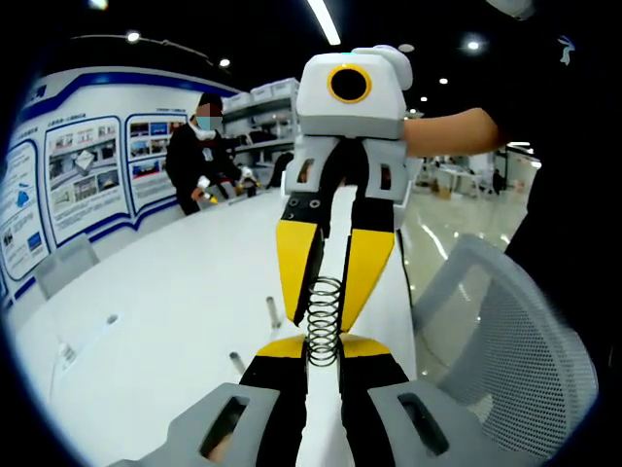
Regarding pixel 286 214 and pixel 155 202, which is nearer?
pixel 286 214

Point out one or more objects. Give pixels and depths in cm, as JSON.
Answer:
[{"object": "pin", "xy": [273, 311], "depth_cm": 29.8}]

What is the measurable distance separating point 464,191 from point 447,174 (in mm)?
643

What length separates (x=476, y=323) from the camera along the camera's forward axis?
0.629ft

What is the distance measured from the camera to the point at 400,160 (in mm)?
122

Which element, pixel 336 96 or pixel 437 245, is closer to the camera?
pixel 336 96

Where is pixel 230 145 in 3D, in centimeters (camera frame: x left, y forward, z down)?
(97.7, 203.6, -105.7)

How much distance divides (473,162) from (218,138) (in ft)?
20.350

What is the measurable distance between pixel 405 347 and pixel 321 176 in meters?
0.267

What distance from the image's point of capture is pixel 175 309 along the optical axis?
33.7 centimetres

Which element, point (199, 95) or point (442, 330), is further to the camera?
point (199, 95)

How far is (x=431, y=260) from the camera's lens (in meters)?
1.832

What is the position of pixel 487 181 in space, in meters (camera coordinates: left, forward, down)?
(-4.526, 3.894, -1.498)

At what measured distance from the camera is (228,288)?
41.6 centimetres

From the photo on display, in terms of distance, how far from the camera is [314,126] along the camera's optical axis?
13.5 centimetres

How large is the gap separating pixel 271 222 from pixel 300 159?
74.0 cm

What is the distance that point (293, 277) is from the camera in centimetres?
8.9

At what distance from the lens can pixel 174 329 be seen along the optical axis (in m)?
0.286
